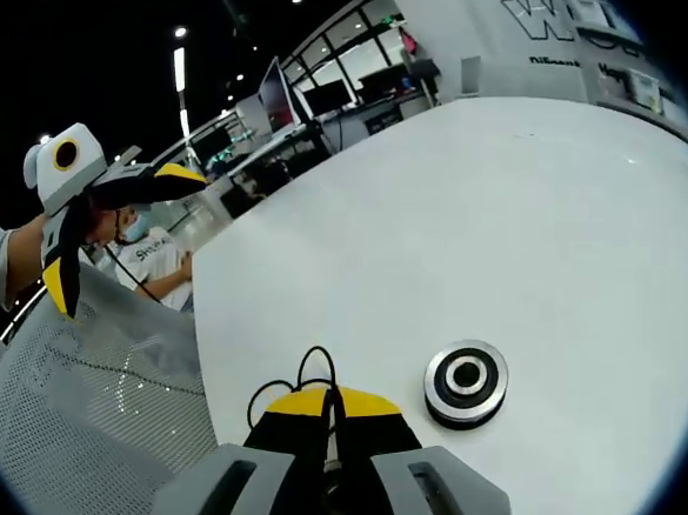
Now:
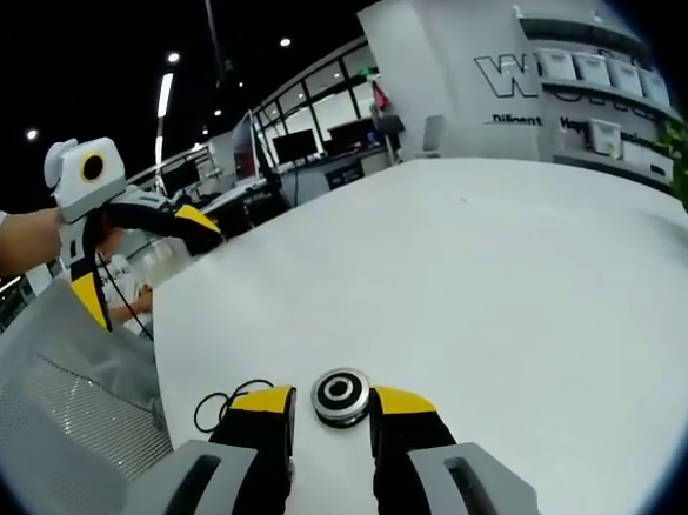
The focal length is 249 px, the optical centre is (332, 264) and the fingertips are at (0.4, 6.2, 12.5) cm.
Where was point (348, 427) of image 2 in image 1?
[469, 428]
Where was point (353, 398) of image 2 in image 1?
[487, 388]
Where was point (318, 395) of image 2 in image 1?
[435, 384]
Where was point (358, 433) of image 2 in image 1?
[482, 435]
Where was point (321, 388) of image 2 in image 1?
[440, 374]
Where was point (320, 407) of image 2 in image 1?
[436, 400]
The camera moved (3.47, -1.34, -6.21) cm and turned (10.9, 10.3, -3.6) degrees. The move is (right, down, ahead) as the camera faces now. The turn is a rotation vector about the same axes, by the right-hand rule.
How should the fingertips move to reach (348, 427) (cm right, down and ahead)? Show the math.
Same point in image 1: (469, 428)
Lens distortion: too large to triangulate
Depth ≈ 14.4 cm
Right of the camera ≈ 1.1 cm
Down from the camera ≈ 11.2 cm
From the fingertips = (right, down, depth) - fingertips = (1.1, 11.2, 14.4) - (0.4, 6.2, 12.5) = (0.7, 5.0, 1.9) cm
Would the fingertips close on that exact spot? no
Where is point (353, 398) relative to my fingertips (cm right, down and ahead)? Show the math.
Same point in image 1: (487, 388)
Lens distortion: too large to triangulate
Depth ≈ 14.6 cm
Right of the camera ≈ 1.4 cm
Down from the camera ≈ 8.7 cm
From the fingertips = (right, down, depth) - fingertips = (1.4, 8.7, 14.6) - (0.4, 6.2, 12.5) = (1.0, 2.5, 2.1) cm
Would the fingertips close on that exact spot? no
